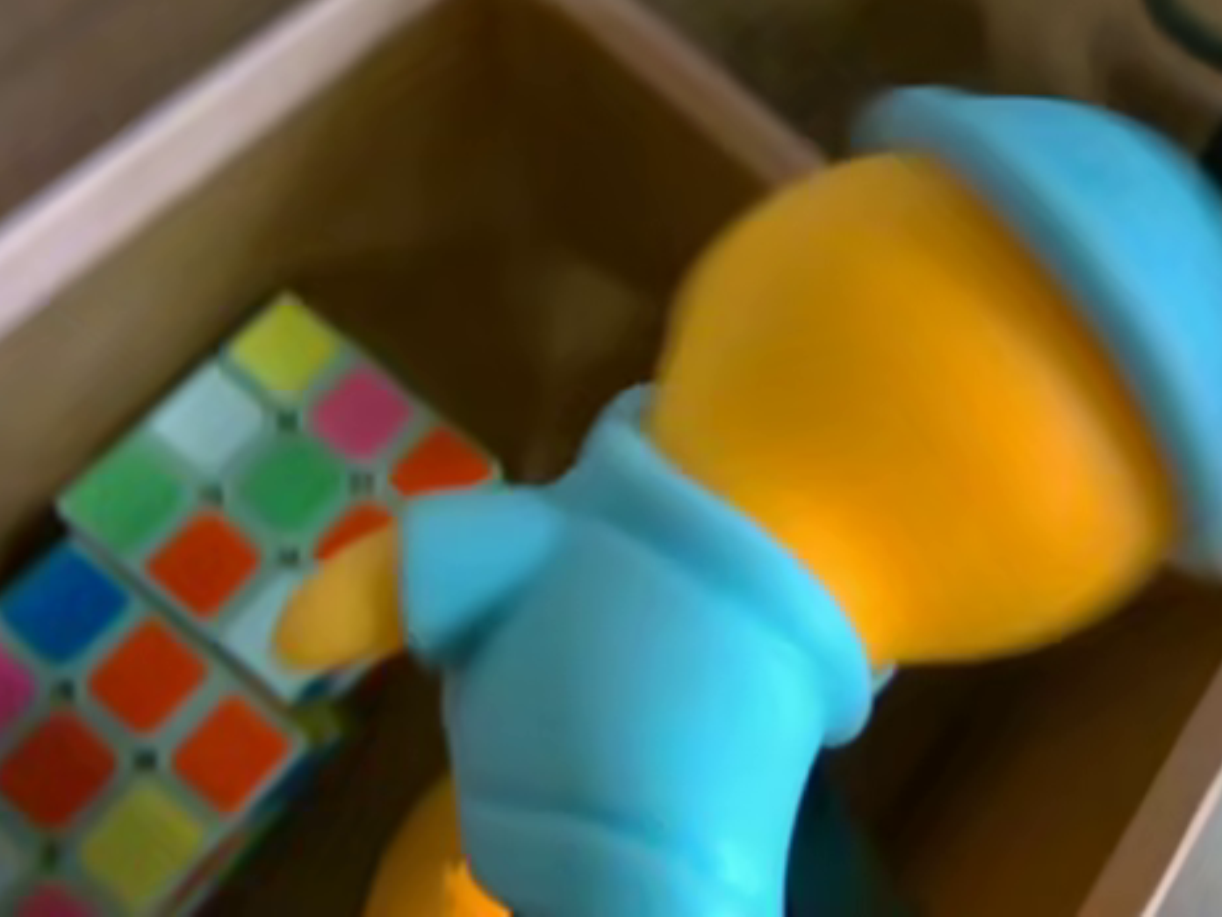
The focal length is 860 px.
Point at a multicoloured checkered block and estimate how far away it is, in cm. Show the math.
Pixel: (277, 459)
Edge pixels: (182, 612), (381, 373)
Size in the image = sqrt((381 - 182)**2 + (612 - 373)**2) = 311 px
Physical size ~ 5.5 cm
Depth = focal length * physical size / size in the image = 860 * 5.5 / 311 = 15.2 cm
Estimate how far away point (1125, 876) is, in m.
0.126
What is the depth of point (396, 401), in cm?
16.6
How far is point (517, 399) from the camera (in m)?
0.227
